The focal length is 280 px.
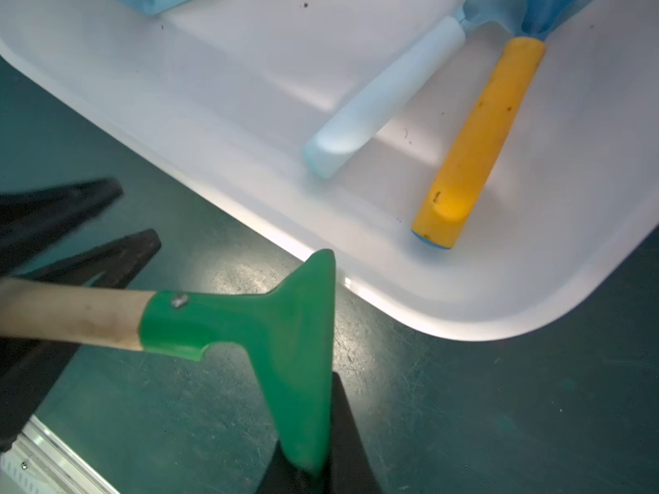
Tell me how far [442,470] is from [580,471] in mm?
83

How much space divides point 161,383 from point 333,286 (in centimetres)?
27.3

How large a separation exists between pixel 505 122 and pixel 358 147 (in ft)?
0.248

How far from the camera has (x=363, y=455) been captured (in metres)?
0.064

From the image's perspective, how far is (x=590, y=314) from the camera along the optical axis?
0.180m

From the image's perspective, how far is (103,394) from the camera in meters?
0.286

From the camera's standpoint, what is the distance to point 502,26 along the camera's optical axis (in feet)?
0.505

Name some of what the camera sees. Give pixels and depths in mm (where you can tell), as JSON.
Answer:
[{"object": "storage box", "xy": [466, 316], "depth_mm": 123}, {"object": "green hand rake", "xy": [236, 325]}]

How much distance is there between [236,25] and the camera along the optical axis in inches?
7.18

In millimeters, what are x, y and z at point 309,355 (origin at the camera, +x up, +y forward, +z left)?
(-25, 69, 5)

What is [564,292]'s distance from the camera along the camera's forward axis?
113 mm

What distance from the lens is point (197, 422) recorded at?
10.36 inches

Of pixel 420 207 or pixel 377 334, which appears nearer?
pixel 420 207

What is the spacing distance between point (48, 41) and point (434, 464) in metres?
0.363

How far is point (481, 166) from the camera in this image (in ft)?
0.509

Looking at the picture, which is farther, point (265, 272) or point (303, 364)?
point (265, 272)

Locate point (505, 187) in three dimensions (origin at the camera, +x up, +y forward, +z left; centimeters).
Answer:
(3.2, 17.1, -10.1)

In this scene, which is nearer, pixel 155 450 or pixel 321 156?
pixel 321 156
